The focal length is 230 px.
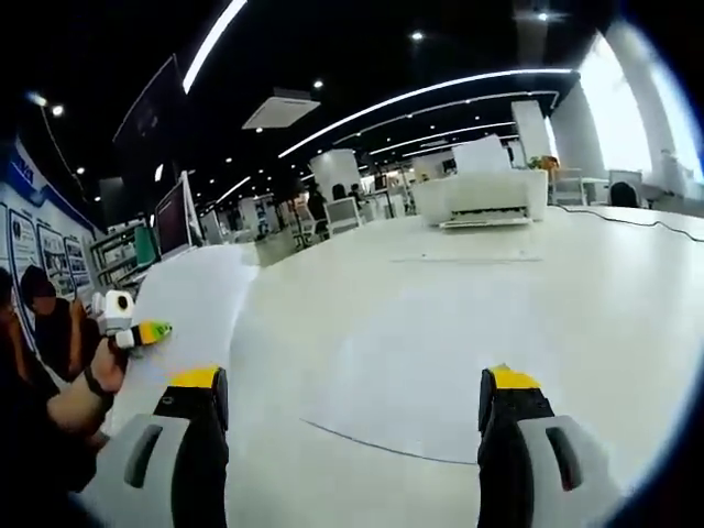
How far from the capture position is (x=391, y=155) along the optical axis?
4.906 meters

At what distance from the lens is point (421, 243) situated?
543mm

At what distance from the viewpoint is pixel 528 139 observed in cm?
338.7

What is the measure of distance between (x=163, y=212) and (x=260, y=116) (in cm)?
276.8

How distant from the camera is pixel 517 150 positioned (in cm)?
415.4

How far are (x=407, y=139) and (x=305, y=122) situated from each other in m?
2.395

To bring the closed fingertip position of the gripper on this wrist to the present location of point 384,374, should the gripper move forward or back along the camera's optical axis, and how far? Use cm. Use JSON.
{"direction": "forward", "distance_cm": 5.6}

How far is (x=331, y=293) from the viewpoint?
391 mm

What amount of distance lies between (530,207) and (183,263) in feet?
2.584

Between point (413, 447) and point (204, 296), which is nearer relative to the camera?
point (413, 447)

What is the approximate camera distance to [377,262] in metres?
0.488

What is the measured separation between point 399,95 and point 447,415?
4.379 m

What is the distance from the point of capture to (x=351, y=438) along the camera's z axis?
12.7 centimetres

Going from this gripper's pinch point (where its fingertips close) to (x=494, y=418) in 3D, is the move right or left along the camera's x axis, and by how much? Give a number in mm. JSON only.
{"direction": "right", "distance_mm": 39}

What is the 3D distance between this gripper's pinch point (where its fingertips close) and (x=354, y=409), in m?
0.060

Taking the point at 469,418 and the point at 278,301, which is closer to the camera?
the point at 469,418

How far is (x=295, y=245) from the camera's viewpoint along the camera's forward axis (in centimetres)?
468.4

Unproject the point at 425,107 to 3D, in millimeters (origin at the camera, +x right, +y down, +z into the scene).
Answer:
(1617, -3568, 4092)

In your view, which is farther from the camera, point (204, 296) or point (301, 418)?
point (204, 296)

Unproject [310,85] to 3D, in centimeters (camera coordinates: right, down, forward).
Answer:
(-60.8, -264.5, 256.7)

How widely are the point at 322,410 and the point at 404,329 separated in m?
0.124

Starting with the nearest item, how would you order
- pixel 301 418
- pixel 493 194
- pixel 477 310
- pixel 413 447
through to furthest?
pixel 413 447 → pixel 301 418 → pixel 477 310 → pixel 493 194

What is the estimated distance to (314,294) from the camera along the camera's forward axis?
40.7 cm

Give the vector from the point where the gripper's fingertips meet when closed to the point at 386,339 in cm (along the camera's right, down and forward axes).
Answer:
(2.4, 2.0, 10.4)

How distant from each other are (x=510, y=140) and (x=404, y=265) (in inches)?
252.24

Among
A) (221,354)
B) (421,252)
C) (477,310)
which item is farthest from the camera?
(421,252)

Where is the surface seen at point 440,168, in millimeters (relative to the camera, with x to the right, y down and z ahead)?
(2031, -2272, 4750)
